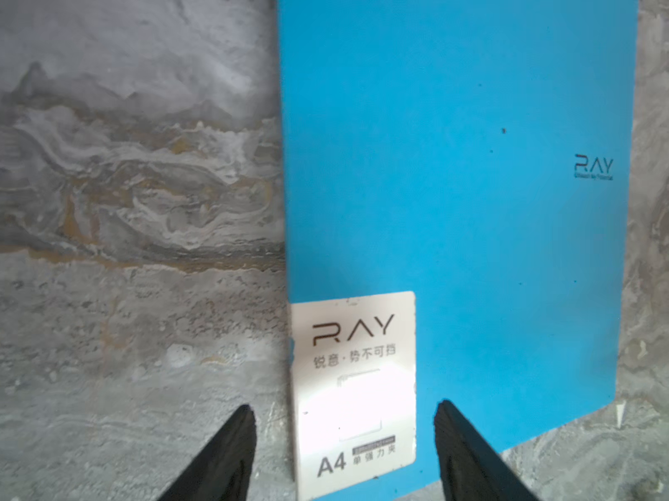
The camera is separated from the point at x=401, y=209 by 13 cm.
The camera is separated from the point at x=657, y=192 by 20 cm.
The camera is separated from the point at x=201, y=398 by 13 cm.
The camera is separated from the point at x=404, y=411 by 13 cm.
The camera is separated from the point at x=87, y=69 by 11 cm.
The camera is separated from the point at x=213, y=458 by 7 cm.
